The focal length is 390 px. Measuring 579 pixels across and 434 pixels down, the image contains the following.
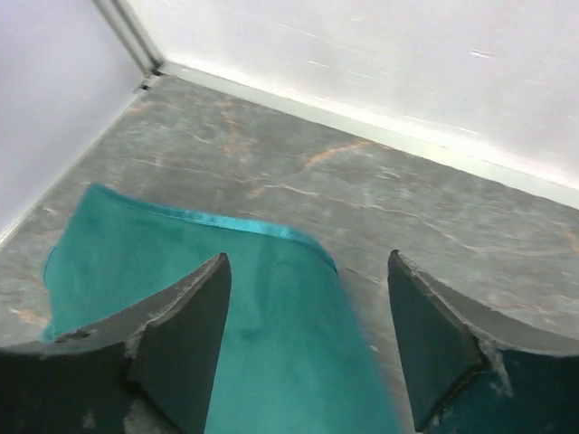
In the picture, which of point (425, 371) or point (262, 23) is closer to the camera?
point (425, 371)

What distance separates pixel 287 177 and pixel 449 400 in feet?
1.112

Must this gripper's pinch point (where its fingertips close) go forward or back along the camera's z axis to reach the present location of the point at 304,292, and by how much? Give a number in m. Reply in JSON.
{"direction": "forward", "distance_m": 0.185}

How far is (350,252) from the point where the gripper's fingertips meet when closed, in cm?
20.8

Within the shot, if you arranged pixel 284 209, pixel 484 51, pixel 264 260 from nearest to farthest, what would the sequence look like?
pixel 484 51 → pixel 264 260 → pixel 284 209

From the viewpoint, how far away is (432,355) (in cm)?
9.7

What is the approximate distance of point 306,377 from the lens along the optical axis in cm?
29.8

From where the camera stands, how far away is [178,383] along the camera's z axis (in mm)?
97

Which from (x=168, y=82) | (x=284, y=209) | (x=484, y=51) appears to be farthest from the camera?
(x=168, y=82)

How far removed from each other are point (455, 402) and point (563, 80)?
286mm

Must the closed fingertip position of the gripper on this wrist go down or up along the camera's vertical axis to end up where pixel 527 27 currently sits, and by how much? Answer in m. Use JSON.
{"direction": "up", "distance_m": 0.148}

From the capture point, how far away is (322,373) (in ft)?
0.972

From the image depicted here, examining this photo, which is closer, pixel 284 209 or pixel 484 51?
pixel 484 51

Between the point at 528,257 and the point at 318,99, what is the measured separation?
27.3cm

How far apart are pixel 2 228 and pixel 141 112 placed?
0.215m

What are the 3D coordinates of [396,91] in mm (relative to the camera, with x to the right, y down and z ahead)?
(105, -122, 374)

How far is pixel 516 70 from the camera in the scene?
0.286m

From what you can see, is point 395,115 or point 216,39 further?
point 216,39

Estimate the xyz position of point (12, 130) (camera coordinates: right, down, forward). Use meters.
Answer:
(-0.345, -0.108, 0.506)

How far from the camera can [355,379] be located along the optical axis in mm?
290

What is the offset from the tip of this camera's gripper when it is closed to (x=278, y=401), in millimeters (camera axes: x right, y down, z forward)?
(-16, 123, 148)

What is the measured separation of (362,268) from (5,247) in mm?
406

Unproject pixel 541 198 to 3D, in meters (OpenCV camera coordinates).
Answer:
(0.222, -0.016, 0.330)

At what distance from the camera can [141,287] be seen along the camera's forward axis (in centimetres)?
38.6

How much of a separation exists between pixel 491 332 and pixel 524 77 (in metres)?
0.285

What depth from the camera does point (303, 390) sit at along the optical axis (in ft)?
0.966

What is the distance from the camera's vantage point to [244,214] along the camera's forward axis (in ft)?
1.317
